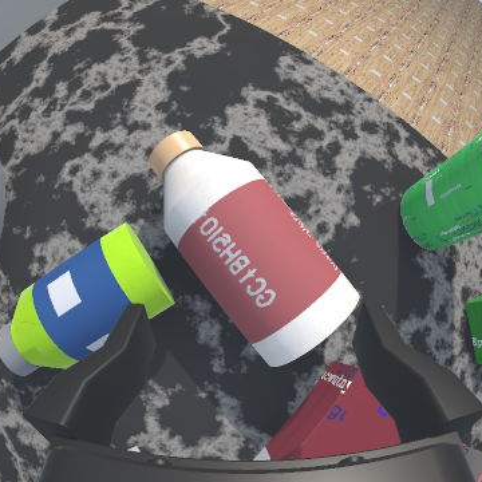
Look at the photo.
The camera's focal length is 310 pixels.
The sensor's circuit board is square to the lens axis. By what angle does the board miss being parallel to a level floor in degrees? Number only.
16
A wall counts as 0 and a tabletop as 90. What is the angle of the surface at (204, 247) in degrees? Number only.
45
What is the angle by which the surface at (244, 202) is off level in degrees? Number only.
9
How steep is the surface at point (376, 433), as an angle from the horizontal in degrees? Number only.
0
